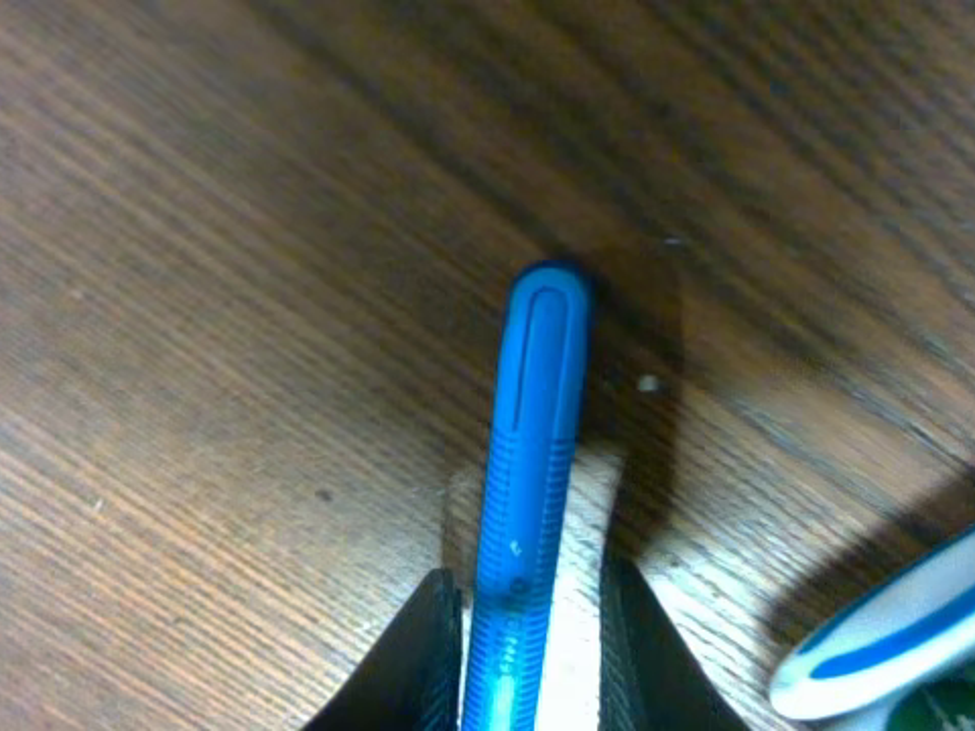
What distance is the toothbrush at pixel 547,317 from the robot's fingertips, in mm? Number only.
43

